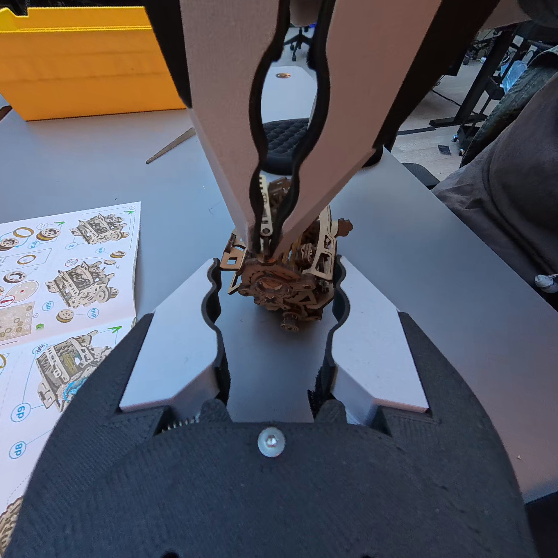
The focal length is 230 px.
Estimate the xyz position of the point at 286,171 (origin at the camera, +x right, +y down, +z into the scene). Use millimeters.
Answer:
(10, -137, 299)

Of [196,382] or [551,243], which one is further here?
[551,243]

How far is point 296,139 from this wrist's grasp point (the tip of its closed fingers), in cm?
24.5

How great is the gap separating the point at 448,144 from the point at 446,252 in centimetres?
226.5

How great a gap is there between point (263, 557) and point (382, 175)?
0.353 m

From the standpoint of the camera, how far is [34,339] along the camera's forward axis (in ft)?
0.560

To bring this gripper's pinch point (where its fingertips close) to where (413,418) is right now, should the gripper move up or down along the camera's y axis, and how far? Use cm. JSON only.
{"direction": "down", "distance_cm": 4.9}

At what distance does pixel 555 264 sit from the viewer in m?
0.221

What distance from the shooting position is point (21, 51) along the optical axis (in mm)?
315

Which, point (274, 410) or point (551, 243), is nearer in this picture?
point (274, 410)

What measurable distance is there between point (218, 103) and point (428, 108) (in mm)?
3064

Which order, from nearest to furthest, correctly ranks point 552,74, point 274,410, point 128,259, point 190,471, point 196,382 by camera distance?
1. point 190,471
2. point 196,382
3. point 274,410
4. point 128,259
5. point 552,74

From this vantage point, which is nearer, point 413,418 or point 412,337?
point 413,418

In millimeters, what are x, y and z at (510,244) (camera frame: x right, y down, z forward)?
(249, -37, 252)

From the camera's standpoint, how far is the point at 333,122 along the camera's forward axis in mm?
73

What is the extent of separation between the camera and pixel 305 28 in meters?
3.227

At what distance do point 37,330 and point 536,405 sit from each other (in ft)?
1.151

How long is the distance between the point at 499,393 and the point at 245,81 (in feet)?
0.734

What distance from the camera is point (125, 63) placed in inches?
13.89

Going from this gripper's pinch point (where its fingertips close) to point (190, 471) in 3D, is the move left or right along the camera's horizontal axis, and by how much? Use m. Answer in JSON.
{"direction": "left", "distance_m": 0.017}

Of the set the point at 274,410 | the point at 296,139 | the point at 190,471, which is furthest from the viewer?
the point at 296,139

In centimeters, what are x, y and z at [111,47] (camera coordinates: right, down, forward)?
(-23.9, -33.1, 33.5)

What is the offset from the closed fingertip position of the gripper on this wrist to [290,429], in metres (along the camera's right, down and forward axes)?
(0.003, 0.048, -0.100)

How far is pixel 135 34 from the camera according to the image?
0.331 m

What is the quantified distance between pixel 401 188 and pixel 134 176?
1.101ft

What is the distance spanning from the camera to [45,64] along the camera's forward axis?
33.2cm

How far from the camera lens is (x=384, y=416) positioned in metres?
0.058
